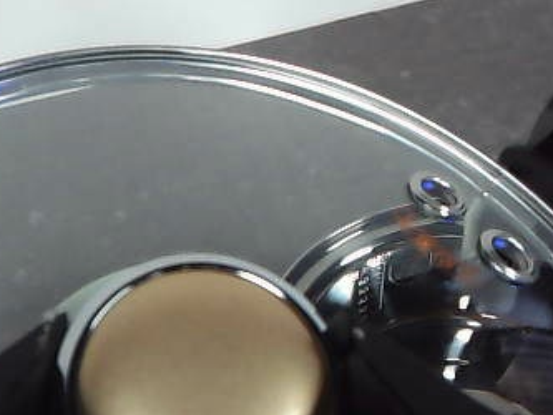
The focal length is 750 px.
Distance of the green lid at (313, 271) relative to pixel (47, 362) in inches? Not in the image.
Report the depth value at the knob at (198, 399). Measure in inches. 4.1in.
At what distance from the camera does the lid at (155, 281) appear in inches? 4.5in.
